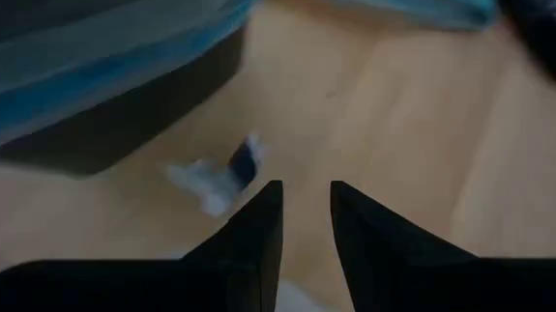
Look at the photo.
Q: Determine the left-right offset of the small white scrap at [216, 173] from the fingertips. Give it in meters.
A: left 0.063 meters
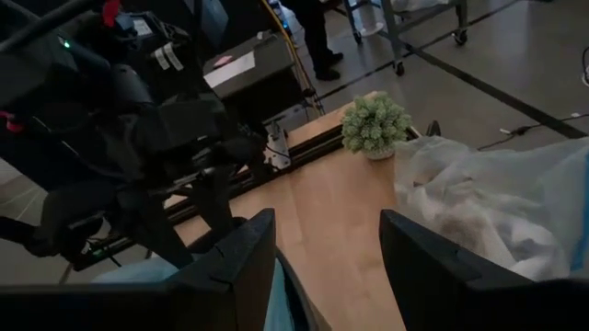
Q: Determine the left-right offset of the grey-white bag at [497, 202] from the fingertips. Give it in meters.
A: right 0.269 meters
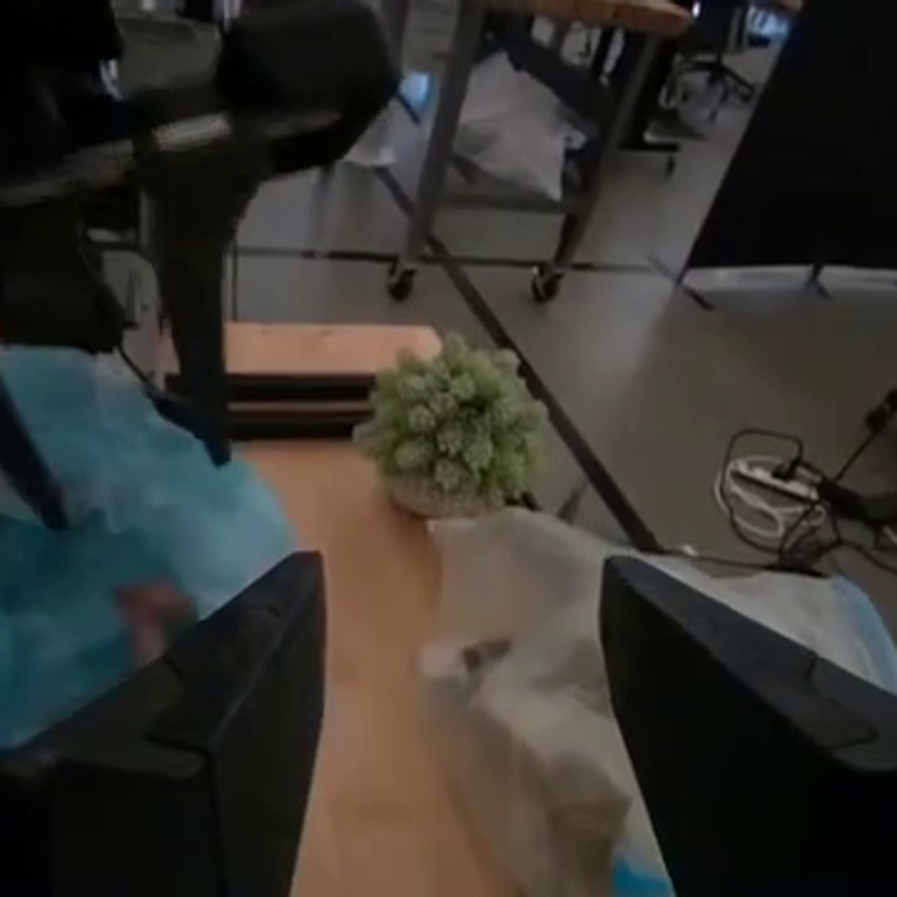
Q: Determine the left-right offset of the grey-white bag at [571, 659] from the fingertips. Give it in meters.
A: right 0.102 meters
